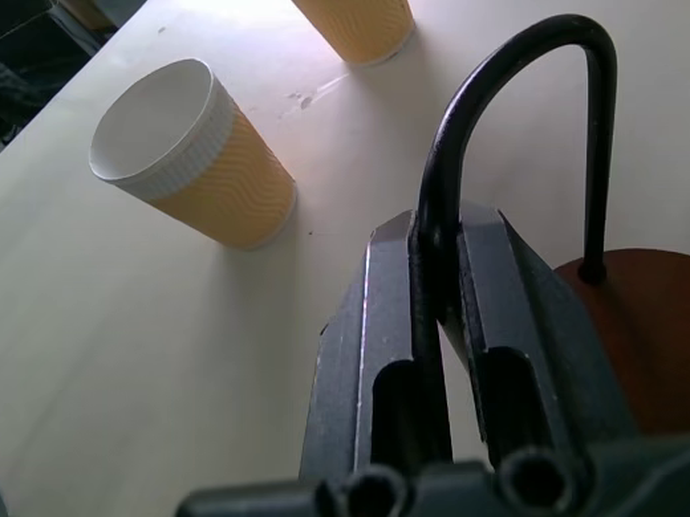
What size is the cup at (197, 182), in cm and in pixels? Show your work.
Physical span ~ 9.9 cm
Endpoints: (128, 89), (246, 247)
Apparent span = sqrt((246 - 128)**2 + (247 - 89)**2) = 197 px
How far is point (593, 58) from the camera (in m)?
0.095
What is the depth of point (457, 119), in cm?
8.4
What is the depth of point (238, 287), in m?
0.275
